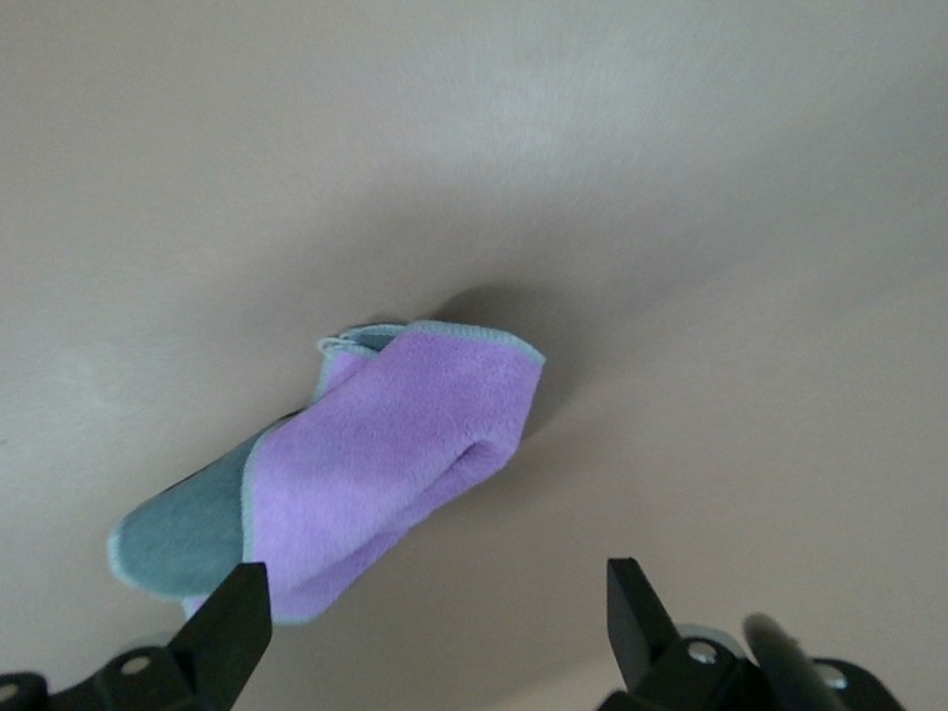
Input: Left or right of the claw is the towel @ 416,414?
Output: The towel @ 416,414? left.
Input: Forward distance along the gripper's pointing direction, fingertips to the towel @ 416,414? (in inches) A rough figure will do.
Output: About 3 in.
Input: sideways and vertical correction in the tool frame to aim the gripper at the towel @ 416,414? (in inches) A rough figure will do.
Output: It's 1 in left and 1 in up in the gripper's frame.
